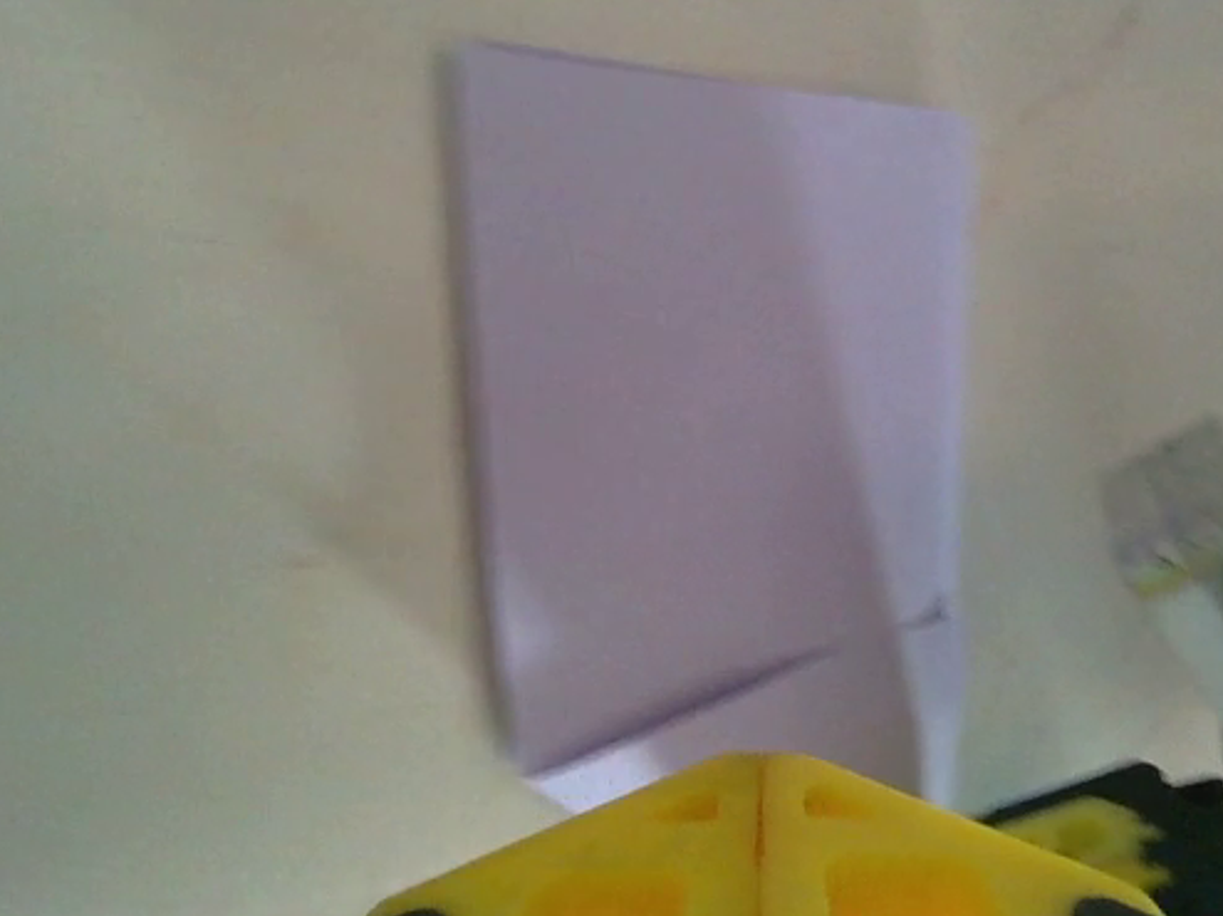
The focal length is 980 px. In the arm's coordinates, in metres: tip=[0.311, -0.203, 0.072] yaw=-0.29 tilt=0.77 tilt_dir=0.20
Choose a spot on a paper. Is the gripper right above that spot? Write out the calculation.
Paper: at (696, 397)
Where the gripper would land: (497, 659)
Gap right in the picture ≈ 0.034 m
Gap up in the picture ≈ 0.035 m
Picture right, in the arm's axes = (cos(yaw), sin(yaw)) = (cos(-0.29), sin(-0.29)) = (0.958, -0.286)
Picture up, in the arm's axes = (-sin(yaw), cos(yaw)) = (0.286, 0.958)
Move = gap right · picture right + gap up · picture up = 0.034 · (0.958, -0.286) + 0.035 · (0.286, 0.958) = (0.043, 0.024) m
Target = tip + move = (0.311, -0.203) + (0.043, 0.024) = (0.354, -0.179) m
Distance to move = √(0.043² + 0.024²) = 0.049 m
Lined up (within 0.02 m)? 0.049 ≥ 0.02, so no
